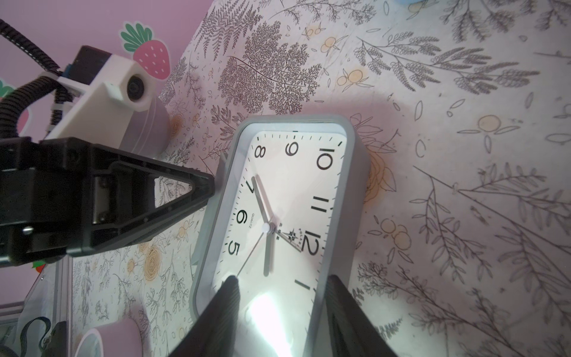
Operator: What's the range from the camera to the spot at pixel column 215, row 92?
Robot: 26.8 centimeters
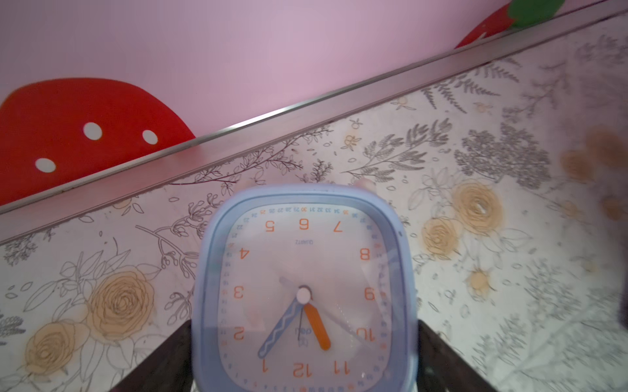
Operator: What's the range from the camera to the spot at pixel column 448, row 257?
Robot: 16.0 centimeters
